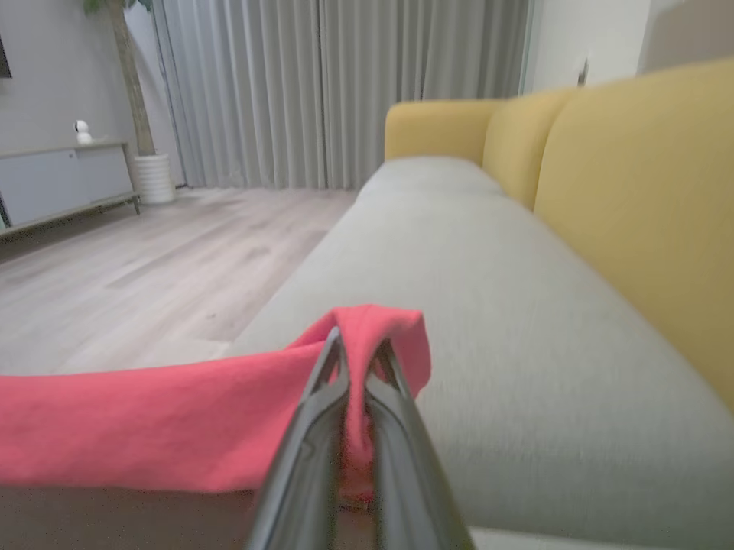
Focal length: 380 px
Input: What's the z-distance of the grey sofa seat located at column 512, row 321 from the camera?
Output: 1.5 feet
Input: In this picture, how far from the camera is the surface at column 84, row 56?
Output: 8.4 feet
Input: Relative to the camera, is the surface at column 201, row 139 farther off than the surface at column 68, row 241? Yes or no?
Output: yes
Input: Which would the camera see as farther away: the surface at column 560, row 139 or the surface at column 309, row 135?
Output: the surface at column 309, row 135
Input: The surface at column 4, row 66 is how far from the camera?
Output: 6.4 feet
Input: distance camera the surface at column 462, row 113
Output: 7.6 feet
